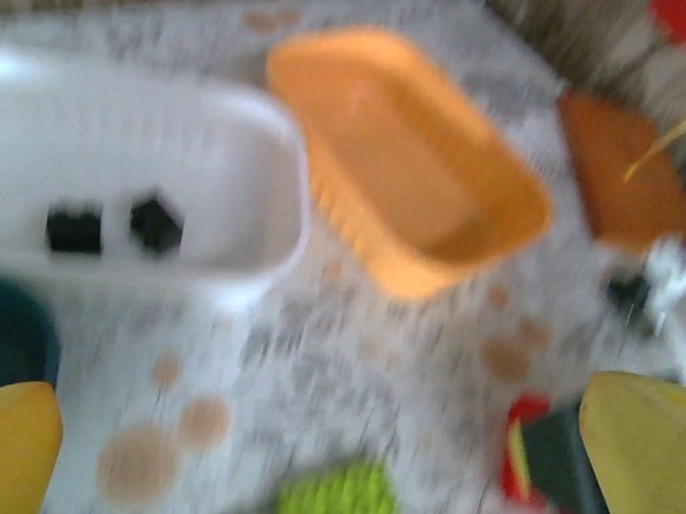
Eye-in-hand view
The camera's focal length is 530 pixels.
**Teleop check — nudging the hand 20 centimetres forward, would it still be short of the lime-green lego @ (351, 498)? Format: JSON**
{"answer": false}

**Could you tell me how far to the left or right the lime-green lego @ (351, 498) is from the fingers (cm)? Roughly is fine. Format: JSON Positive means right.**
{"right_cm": 2}

